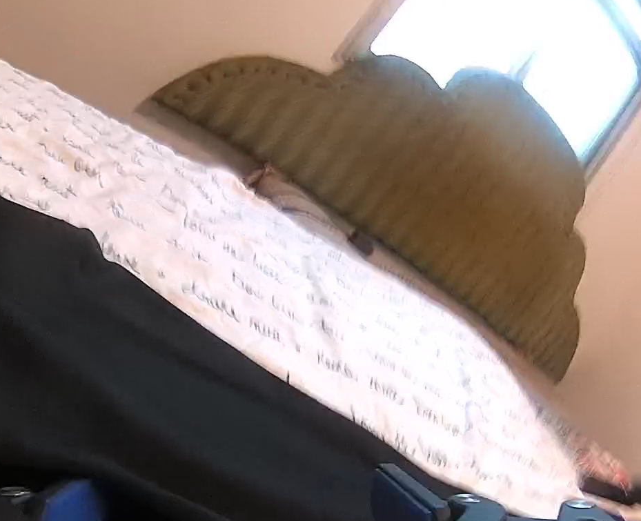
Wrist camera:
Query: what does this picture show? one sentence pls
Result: A tilted view of a bed with a script-printed white cover and black fabric across it, with an olive headboard in front of a bright window.
Query: Could you estimate how far the spot at (626, 150) is from the camera in m?
Result: about 2.01 m
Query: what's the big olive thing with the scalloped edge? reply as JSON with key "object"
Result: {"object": "headboard"}
Query: Quick one: depth of the olive padded headboard at (429, 162) in m?
Result: about 1.71 m
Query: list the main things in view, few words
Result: bed, headboard, white cloth with writing, black fabric, window, wall, gripper parts
